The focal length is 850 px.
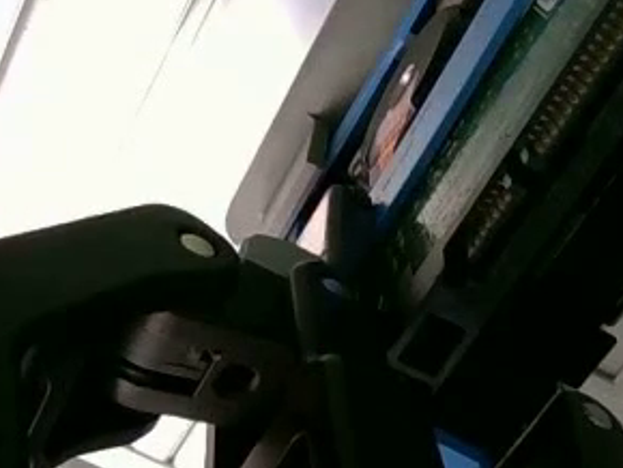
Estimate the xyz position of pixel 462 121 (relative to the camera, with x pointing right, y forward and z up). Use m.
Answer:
(0.024, 0.137, 0.018)

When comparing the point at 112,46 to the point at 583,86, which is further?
the point at 112,46

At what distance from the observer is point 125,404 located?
107 millimetres

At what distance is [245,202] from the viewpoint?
0.838 ft

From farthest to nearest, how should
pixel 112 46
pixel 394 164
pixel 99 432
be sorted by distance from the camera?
pixel 112 46 → pixel 394 164 → pixel 99 432

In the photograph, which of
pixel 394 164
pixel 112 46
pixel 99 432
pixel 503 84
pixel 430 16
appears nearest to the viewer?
pixel 99 432

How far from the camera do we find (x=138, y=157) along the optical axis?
0.851 feet

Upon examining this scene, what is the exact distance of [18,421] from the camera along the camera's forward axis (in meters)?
0.07

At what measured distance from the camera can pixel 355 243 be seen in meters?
0.15

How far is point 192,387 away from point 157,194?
0.517 feet

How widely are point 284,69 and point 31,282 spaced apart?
16.3 cm

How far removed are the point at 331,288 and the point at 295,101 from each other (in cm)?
13.1

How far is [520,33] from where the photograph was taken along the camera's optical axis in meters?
0.13

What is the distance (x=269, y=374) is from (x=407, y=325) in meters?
0.02

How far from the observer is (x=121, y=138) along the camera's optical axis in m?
0.26

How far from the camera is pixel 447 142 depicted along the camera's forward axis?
5.47 inches

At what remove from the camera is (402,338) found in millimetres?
119

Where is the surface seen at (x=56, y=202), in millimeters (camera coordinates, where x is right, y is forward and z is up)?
(-78, 266, 9)

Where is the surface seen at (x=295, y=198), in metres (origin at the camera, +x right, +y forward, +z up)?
(-0.004, 0.232, 0.009)

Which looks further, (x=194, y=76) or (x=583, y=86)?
(x=194, y=76)

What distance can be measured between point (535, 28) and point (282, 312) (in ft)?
0.18

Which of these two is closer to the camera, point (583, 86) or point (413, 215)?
point (583, 86)

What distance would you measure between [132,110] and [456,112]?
13.8 cm
